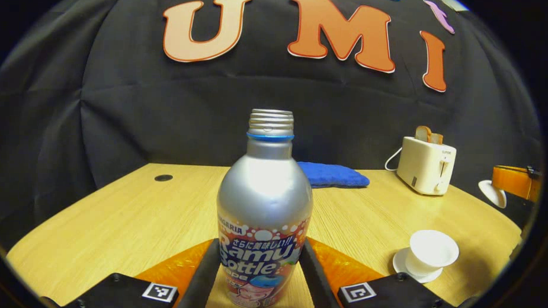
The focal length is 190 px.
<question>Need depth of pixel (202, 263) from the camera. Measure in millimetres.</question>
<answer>91 millimetres.</answer>
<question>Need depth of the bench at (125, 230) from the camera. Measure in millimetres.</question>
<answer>203 millimetres.</answer>
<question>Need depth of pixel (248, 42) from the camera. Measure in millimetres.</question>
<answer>434 millimetres.</answer>
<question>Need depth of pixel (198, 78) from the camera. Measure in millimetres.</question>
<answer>458 millimetres.</answer>
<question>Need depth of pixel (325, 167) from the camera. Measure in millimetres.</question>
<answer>535 millimetres.</answer>
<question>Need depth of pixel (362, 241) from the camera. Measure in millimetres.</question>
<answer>234 millimetres.</answer>
